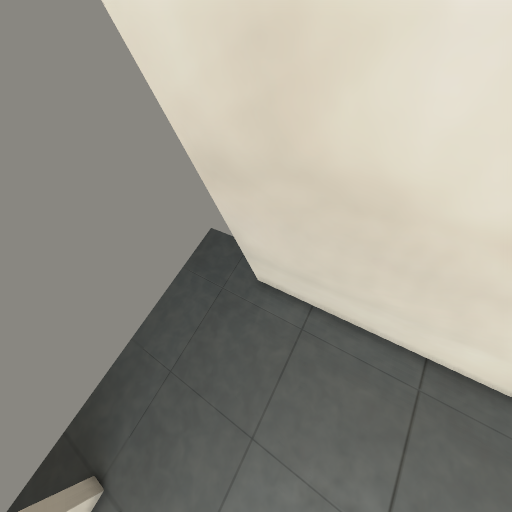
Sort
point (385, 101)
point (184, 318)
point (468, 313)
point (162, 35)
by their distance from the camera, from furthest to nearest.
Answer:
1. point (184, 318)
2. point (468, 313)
3. point (162, 35)
4. point (385, 101)

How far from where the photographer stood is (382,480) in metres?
0.46

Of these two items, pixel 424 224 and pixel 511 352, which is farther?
pixel 511 352

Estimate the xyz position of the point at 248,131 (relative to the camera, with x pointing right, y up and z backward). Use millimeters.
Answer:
(-8, 130, -225)

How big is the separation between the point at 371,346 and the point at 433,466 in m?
0.24

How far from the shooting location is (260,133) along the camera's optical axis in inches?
8.62

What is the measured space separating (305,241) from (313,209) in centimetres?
8.7

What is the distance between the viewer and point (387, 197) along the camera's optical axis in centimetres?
20.7

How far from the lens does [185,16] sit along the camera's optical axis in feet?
0.54

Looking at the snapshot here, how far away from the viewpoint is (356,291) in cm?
41.9

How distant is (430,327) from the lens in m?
0.39

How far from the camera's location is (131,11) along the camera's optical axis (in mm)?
181

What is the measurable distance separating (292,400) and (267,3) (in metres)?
0.69

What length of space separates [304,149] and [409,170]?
0.09 m

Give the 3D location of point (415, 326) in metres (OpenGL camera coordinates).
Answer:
(0.310, -0.137, -0.418)

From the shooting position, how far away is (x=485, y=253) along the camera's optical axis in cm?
20.4

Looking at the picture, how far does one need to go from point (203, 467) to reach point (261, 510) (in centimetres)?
15.9

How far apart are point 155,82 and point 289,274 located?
426mm

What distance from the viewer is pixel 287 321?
0.66 m

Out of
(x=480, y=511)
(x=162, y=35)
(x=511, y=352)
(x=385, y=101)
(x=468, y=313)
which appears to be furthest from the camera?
(x=480, y=511)

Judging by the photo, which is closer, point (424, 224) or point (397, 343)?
point (424, 224)

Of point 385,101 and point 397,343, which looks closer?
point 385,101

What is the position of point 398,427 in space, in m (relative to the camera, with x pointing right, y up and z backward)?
(0.327, -0.394, -0.493)
